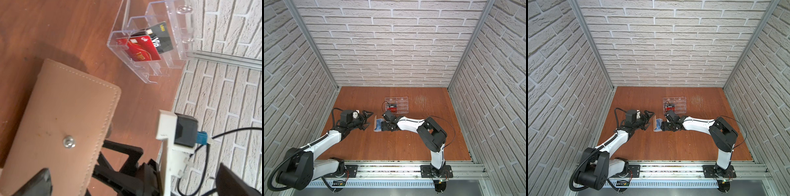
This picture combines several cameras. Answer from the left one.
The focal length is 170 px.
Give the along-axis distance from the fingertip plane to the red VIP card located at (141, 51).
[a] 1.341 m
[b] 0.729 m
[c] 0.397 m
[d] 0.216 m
[d]

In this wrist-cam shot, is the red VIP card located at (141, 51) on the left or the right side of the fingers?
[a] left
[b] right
[b]

